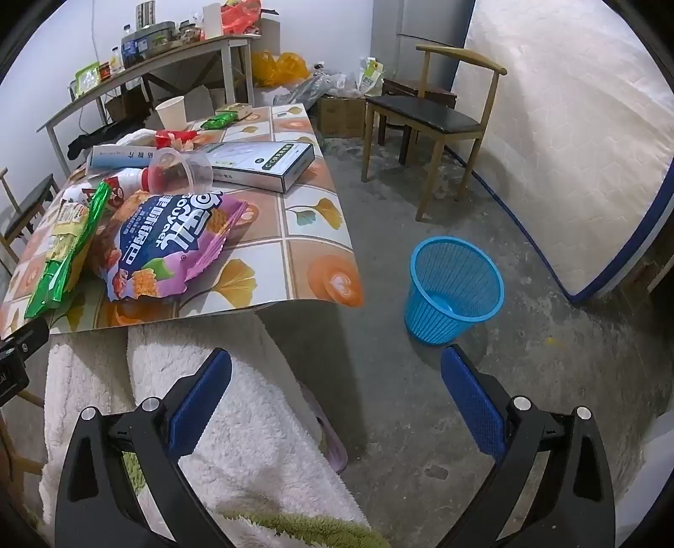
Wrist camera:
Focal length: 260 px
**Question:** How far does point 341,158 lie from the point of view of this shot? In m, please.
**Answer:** 1.315 m.

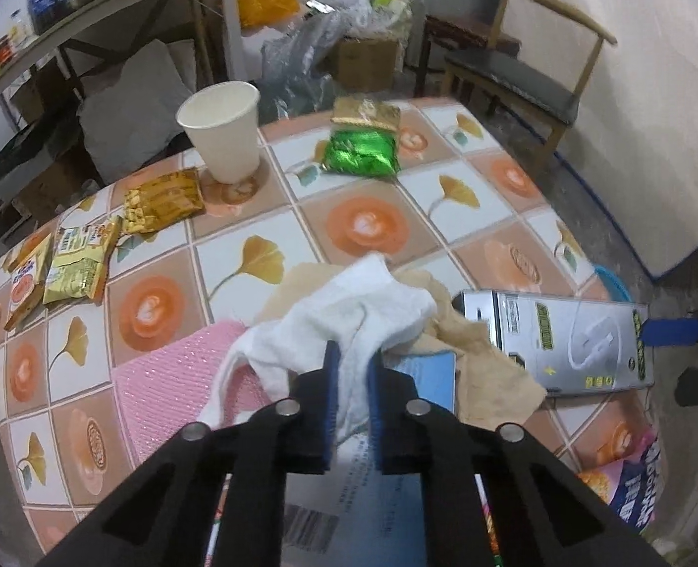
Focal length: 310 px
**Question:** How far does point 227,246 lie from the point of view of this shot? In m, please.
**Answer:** 0.241 m.

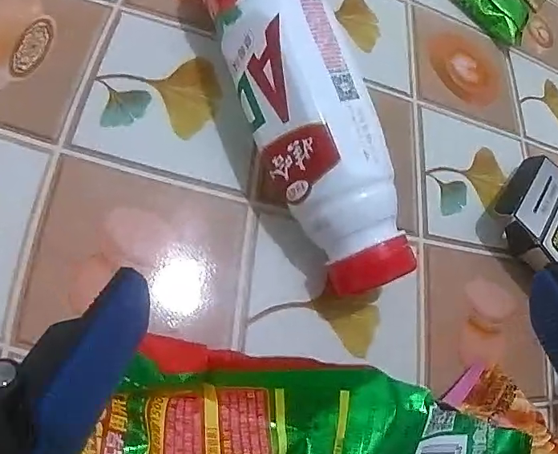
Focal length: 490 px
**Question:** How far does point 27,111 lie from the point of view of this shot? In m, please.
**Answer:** 0.220 m.

